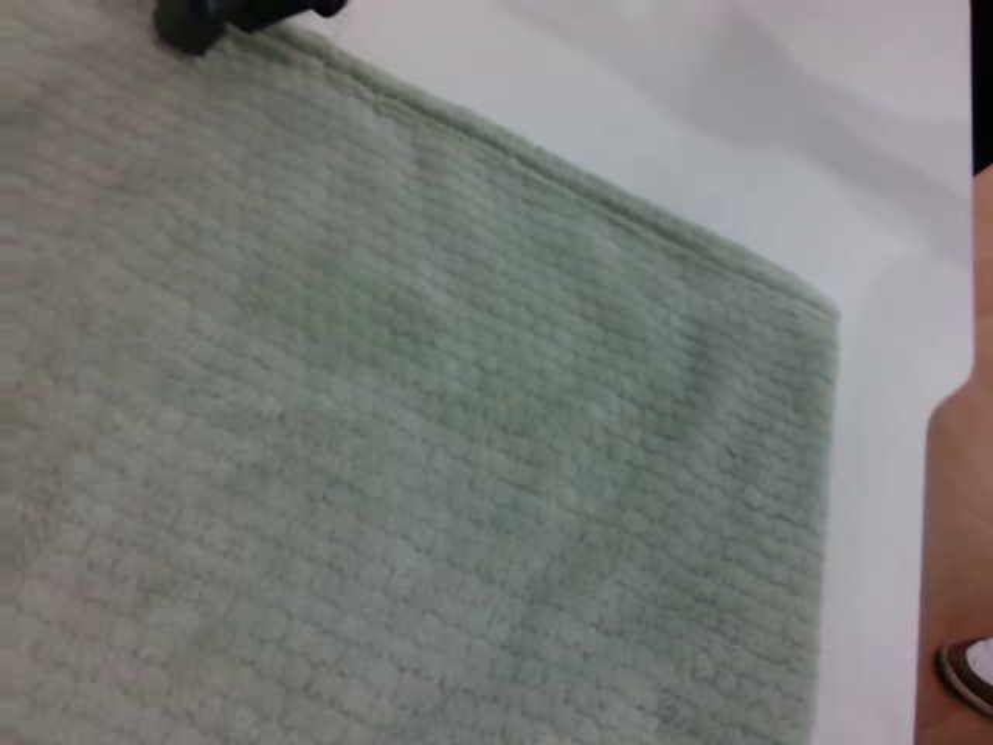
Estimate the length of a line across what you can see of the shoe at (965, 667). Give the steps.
Actual size ≈ 7.8 cm
Edges: (965, 641), (965, 702)
Size in pixels = 702 − 641 = 61 px
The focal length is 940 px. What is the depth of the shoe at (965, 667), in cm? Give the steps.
Distance = focal length × actual size ÷ size in pixels = 940 × 7.8 ÷ 61 = 120.2 cm
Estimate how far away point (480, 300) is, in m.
0.35
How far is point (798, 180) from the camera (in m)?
0.48
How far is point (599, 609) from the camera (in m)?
0.30
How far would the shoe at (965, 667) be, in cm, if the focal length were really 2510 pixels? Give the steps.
Distance = focal length × actual size ÷ size in pixels = 2510 × 7.8 ÷ 61 = 321.0 cm
